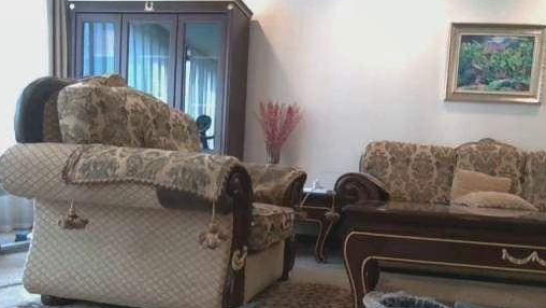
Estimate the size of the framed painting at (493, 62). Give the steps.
True size ≈ 78.5 cm
Edge pixels: (448, 61), (544, 64)
Size in the image = sqrt((544 - 448)^2 + (64 - 61)^2) = 96 px
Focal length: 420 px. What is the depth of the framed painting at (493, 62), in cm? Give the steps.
Distance from the camera = focal length * true size / size in the image = 420 * 78.5 / 96 = 343.4 cm
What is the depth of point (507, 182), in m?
3.296
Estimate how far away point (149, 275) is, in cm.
165.3
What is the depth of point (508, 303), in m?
2.291
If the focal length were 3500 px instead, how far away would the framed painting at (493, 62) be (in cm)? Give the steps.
Distance from the camera = focal length * true size / size in the image = 3500 * 78.5 / 96 = 2862.0 cm
